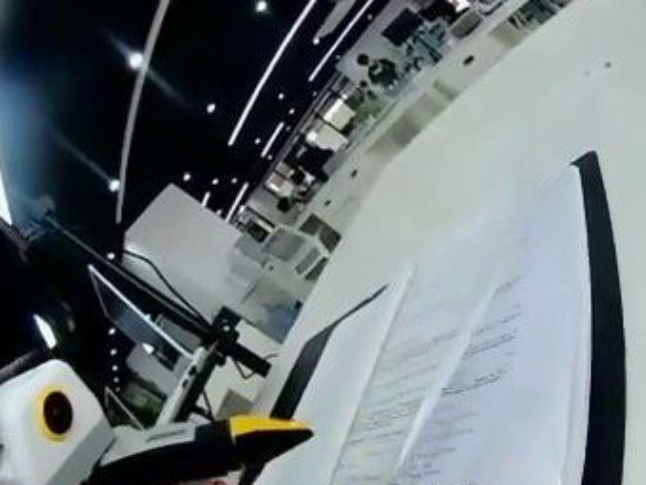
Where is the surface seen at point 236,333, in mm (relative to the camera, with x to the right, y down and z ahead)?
(-182, 184, 809)

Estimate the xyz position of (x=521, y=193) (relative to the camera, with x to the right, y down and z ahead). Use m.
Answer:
(0.163, -0.048, 0.308)

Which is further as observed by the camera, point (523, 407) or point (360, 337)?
point (360, 337)

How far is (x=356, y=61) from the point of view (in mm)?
5494

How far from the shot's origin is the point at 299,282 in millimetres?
3766

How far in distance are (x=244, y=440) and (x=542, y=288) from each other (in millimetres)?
189

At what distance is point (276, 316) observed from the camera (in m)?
4.213

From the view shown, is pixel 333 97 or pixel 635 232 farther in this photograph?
pixel 333 97

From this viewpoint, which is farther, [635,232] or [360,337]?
[360,337]

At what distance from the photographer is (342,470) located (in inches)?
9.50

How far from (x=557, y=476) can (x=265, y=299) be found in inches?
170.59

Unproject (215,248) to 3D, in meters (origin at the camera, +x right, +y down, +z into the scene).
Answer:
(-1.278, 0.032, 4.707)

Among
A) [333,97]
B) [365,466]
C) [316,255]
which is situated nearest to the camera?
[365,466]

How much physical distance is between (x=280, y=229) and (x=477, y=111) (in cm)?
294.3

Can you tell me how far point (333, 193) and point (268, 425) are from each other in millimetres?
2865

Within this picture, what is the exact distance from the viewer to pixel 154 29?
261.7cm

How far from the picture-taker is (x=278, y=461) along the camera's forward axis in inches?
14.69

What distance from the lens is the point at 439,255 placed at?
0.347 meters

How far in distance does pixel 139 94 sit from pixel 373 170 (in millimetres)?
2162

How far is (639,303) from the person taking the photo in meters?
0.134

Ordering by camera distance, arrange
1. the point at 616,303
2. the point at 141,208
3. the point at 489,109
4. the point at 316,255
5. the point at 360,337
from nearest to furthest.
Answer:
the point at 616,303 → the point at 360,337 → the point at 489,109 → the point at 316,255 → the point at 141,208

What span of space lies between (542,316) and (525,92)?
443mm

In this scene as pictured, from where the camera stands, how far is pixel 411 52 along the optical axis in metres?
5.259
